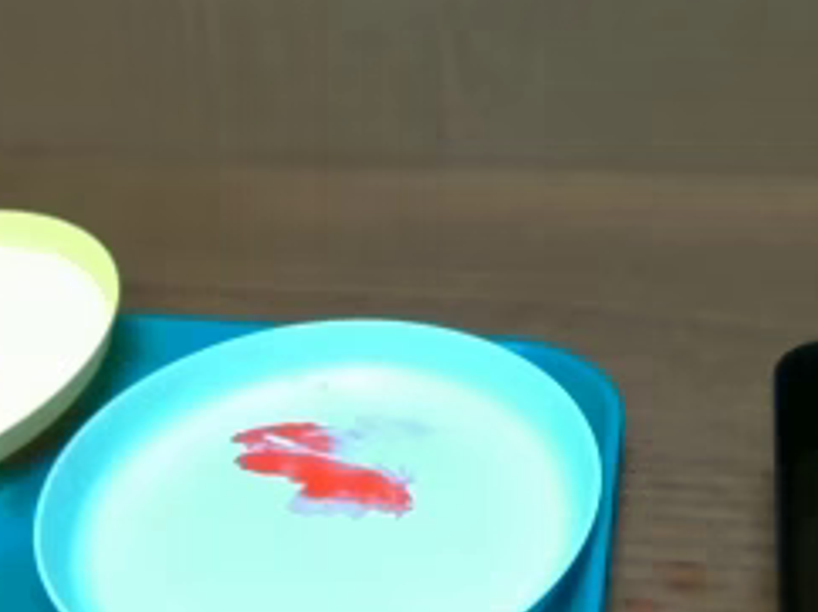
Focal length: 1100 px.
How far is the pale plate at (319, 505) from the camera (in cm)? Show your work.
True size ≈ 18.3 cm
Edges: (44, 587), (598, 448)
Size in the image = sqrt((598 - 44)^2 + (587 - 448)^2) = 571 px
Depth = focal length * true size / size in the image = 1100 * 18.3 / 571 = 35.3 cm
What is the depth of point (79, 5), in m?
0.687
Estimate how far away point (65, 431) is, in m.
0.430
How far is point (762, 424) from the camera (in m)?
0.413
